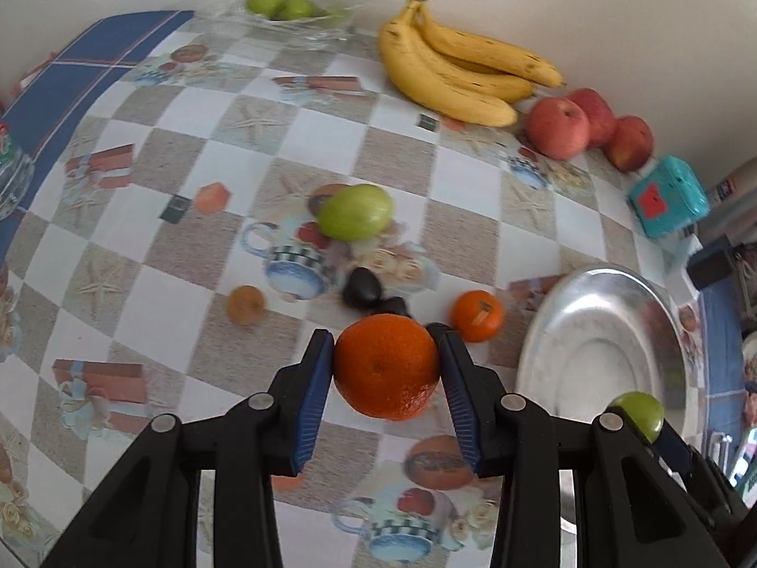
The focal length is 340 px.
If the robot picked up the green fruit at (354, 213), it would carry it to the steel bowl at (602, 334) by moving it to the right in the frame.
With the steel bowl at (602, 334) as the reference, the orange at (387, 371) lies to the left in the picture.
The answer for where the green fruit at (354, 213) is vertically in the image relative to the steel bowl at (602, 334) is up.
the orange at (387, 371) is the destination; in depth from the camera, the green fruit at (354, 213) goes closer
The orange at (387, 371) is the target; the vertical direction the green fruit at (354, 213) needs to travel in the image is down.
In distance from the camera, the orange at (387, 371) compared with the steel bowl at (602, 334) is closer.
